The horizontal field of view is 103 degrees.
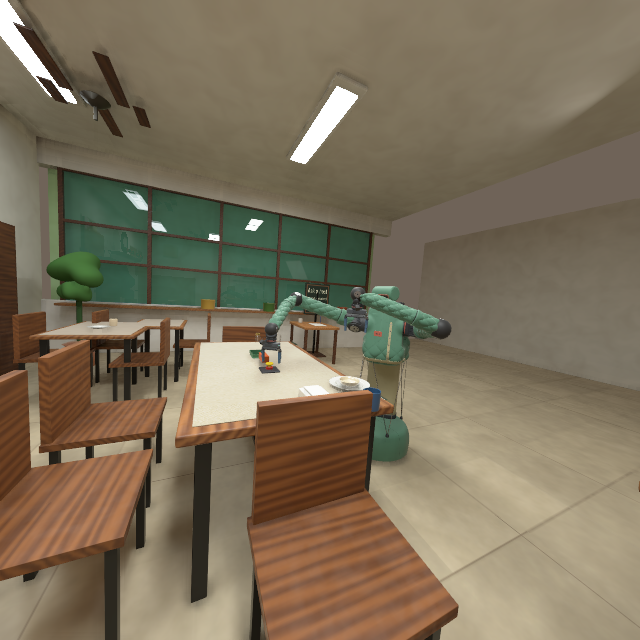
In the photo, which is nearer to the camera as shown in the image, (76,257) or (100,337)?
(100,337)

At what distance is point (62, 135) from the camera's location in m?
3.75

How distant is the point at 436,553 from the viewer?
1.27 metres

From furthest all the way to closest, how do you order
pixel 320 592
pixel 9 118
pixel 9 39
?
pixel 9 118 → pixel 9 39 → pixel 320 592

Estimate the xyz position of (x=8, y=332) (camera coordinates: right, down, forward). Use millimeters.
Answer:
(-3416, 137, 2753)

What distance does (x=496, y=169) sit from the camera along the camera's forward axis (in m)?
3.84

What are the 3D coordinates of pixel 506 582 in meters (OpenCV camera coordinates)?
(0.859, 1.210, 1.156)

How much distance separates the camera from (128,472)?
1052 millimetres

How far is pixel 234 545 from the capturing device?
1238 millimetres

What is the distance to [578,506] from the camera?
164.7 cm

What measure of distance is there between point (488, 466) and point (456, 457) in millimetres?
226

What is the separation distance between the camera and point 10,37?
2185 mm

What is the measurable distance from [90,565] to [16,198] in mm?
4813

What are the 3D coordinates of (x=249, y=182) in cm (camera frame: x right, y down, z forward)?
(-137.8, -268.7, 490.4)

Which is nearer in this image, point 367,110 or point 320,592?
point 320,592

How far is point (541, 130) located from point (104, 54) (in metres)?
4.69

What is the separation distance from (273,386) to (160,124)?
13.167 ft

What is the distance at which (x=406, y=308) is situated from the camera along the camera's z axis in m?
1.39

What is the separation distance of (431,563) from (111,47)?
4539mm

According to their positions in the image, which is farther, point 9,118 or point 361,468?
point 9,118

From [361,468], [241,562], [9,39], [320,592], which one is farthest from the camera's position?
[9,39]

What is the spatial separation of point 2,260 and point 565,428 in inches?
248.67

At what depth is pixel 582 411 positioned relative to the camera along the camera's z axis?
10.787 feet
